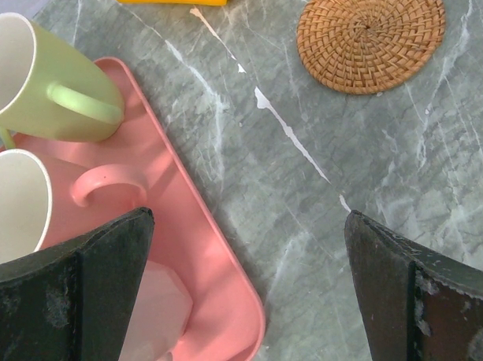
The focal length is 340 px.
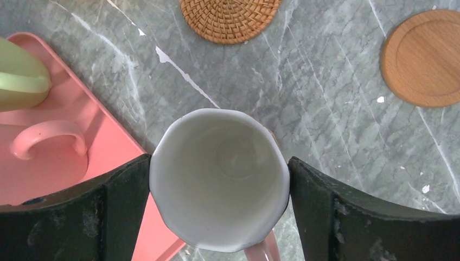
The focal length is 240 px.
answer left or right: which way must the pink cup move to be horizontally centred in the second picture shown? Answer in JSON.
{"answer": "right"}
